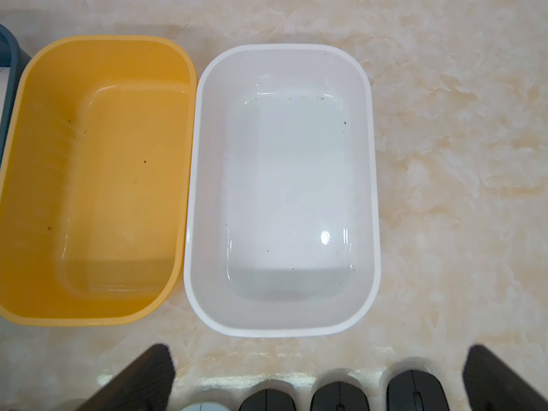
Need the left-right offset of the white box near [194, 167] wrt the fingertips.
left: 111 millimetres
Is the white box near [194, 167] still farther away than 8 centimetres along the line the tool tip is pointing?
yes
